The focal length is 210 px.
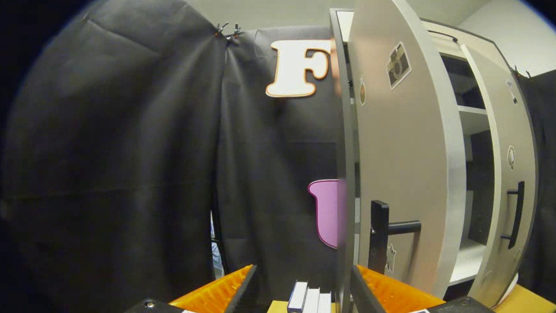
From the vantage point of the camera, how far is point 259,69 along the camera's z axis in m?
0.740

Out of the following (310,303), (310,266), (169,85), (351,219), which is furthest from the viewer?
(310,266)

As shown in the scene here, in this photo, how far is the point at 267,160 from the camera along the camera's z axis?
71.9 cm

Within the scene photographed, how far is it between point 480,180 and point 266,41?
99.9cm

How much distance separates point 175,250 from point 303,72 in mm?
768

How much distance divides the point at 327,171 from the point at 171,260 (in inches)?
22.62

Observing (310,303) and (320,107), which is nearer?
(310,303)

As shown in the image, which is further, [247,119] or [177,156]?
[247,119]

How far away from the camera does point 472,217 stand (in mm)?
442

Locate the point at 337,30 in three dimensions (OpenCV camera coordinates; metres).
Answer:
(0.116, -0.321, 0.364)

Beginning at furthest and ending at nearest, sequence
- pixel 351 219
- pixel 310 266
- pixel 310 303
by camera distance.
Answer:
pixel 310 266
pixel 310 303
pixel 351 219

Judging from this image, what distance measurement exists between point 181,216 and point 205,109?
1.281ft

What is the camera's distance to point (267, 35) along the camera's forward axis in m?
0.750

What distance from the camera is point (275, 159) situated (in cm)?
71.6

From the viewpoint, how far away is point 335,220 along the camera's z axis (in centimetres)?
65.4

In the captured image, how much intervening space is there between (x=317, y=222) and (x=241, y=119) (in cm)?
50.0

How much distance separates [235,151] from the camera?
0.723m

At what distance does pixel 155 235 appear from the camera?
1.316 ft

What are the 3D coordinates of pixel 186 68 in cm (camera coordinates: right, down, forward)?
(-29.3, -31.7, 54.8)

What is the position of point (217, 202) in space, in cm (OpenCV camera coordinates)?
(-21.5, 17.8, 69.0)

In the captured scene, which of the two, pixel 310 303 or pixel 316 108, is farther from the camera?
pixel 316 108

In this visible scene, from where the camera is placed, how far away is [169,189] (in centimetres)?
48.0

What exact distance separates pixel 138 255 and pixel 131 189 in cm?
16.9
